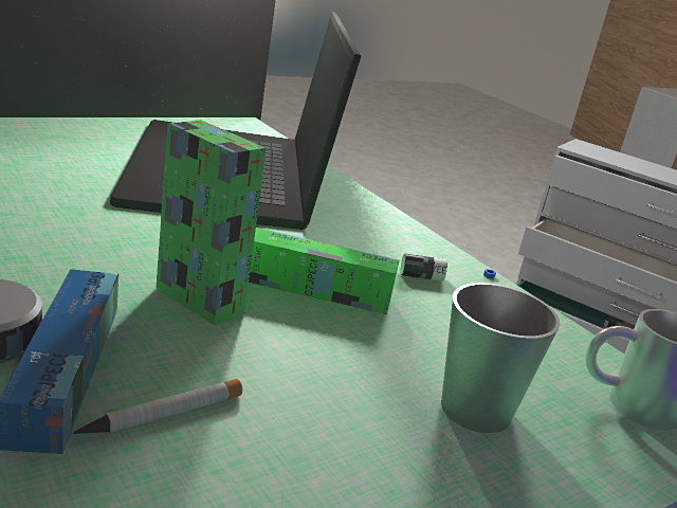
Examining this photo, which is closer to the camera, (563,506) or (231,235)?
(563,506)

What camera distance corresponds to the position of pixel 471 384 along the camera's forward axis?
0.587 meters

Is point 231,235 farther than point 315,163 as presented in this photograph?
No

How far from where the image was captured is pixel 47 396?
1.644 ft

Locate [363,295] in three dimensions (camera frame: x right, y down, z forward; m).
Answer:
(0.026, 0.043, 0.760)

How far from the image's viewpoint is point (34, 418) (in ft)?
1.627

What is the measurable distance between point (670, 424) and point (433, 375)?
0.217 meters

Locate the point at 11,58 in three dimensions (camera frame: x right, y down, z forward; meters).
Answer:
(-0.475, -0.283, 1.092)

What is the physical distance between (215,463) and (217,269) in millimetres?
197

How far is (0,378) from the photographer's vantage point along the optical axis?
574 mm

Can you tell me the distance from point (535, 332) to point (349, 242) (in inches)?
13.58

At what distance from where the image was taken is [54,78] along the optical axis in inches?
44.78

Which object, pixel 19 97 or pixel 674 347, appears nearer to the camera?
pixel 674 347

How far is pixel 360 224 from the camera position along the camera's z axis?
0.975 metres

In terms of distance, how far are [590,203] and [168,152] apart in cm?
212.9

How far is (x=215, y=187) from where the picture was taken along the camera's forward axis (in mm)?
645

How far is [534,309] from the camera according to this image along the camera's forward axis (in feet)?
2.032
